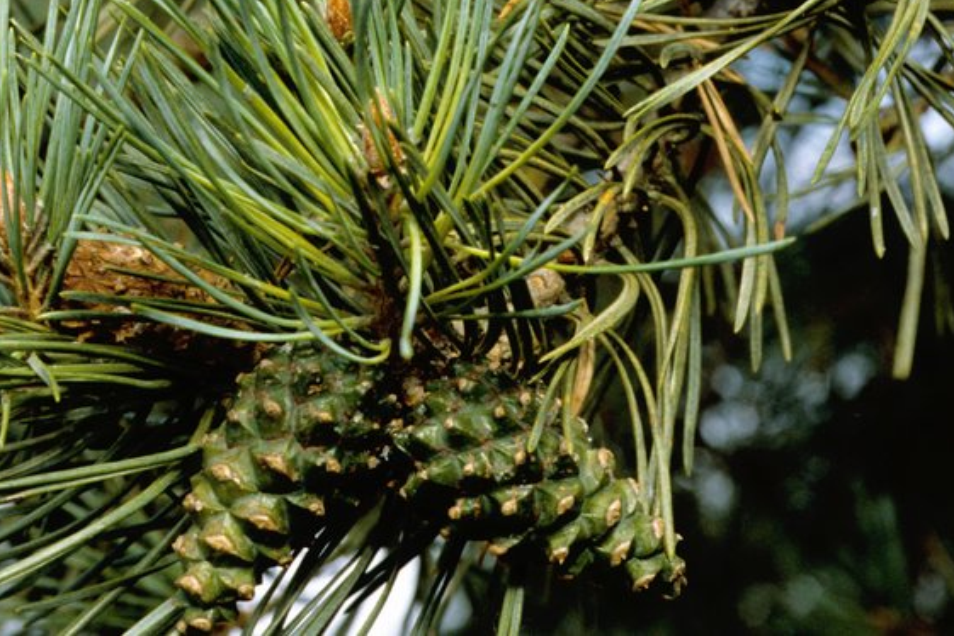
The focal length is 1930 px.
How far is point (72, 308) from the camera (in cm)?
27.3
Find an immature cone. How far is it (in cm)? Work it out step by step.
Pixel: (529, 480)
Opposite edges: (408, 391), (681, 573)
Size in pixels = √((681 - 408)² + (573 - 391)²) = 328 px
Real size ≈ 4.3 cm
Depth = focal length · real size / size in pixels = 1930 · 4.3 / 328 = 25.3 cm
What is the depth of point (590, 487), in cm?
25.6
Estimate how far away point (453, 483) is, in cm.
24.9
